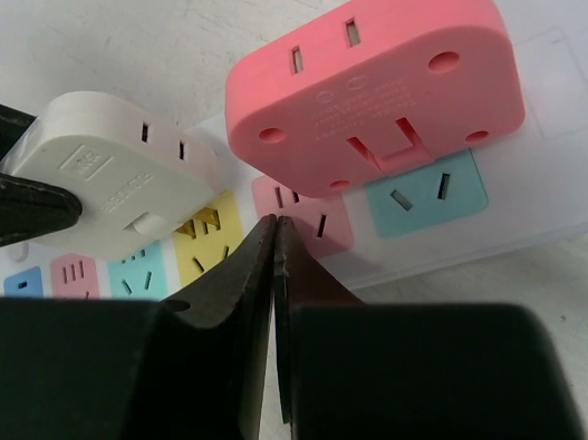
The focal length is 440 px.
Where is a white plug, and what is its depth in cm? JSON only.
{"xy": [141, 175], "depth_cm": 13.4}
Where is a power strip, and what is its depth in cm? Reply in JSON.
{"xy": [571, 173], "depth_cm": 11.8}
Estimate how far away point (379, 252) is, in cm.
14.2
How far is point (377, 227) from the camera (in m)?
0.141
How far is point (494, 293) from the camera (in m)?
0.145
